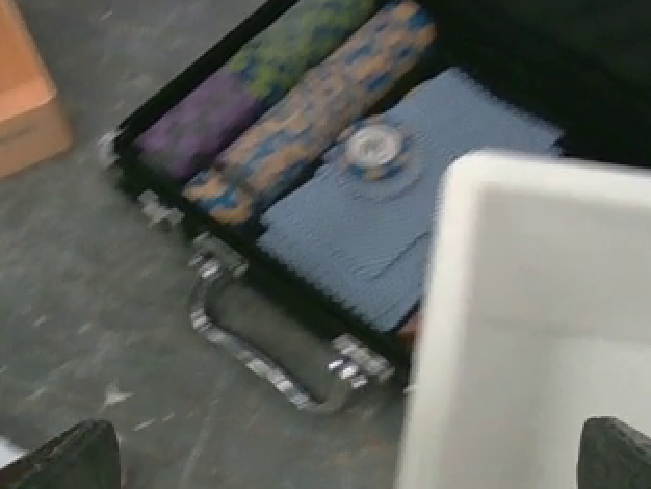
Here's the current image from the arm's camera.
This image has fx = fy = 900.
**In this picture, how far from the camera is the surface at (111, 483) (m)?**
0.142

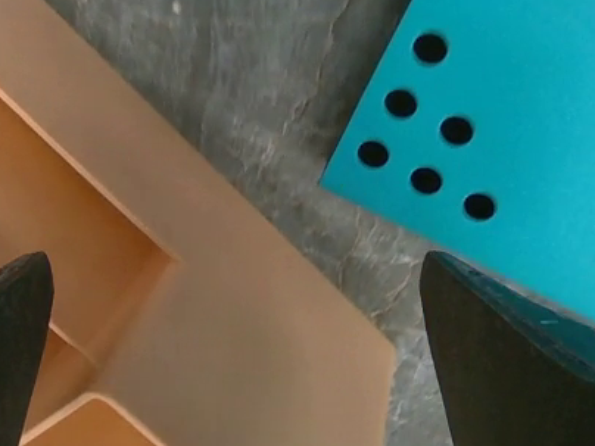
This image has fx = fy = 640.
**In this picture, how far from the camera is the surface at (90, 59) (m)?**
0.182

